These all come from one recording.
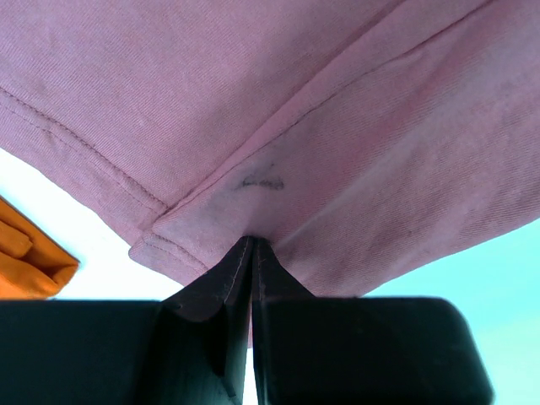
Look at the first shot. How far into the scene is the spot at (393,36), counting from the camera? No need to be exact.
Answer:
9 centimetres.
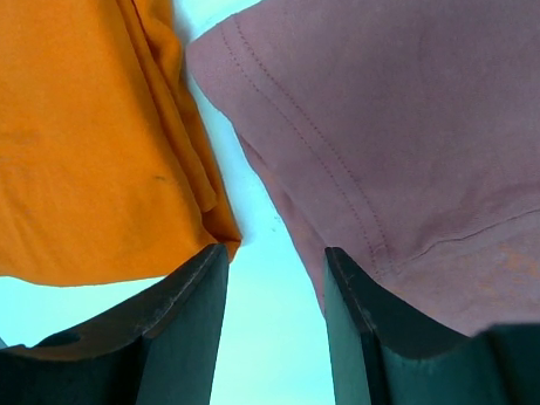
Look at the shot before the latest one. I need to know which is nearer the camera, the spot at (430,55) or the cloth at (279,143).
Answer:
The spot at (430,55).
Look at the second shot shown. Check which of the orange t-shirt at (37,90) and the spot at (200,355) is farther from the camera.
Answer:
The orange t-shirt at (37,90).
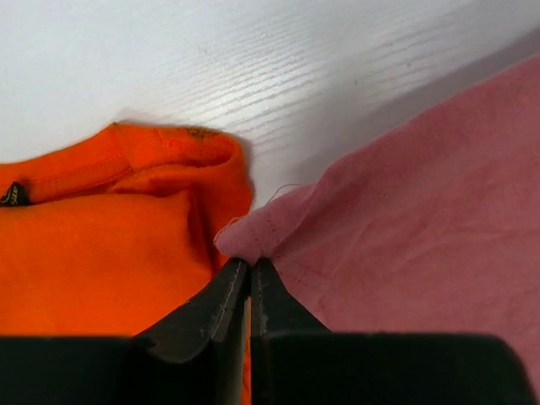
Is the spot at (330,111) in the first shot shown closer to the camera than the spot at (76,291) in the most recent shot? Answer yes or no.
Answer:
Yes.
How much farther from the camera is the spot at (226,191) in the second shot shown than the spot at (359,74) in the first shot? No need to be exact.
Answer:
10 centimetres.
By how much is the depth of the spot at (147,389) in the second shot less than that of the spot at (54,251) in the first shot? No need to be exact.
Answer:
11 centimetres.
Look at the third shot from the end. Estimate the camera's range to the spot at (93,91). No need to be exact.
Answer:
12 centimetres.
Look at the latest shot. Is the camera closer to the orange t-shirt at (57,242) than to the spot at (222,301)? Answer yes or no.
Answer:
No.
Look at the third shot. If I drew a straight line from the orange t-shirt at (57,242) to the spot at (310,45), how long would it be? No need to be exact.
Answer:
14 centimetres.
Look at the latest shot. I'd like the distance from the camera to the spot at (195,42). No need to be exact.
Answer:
19 centimetres.
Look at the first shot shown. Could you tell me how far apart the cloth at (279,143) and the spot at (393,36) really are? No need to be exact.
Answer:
5 centimetres.
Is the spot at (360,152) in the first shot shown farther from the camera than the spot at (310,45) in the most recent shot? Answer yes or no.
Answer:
No.
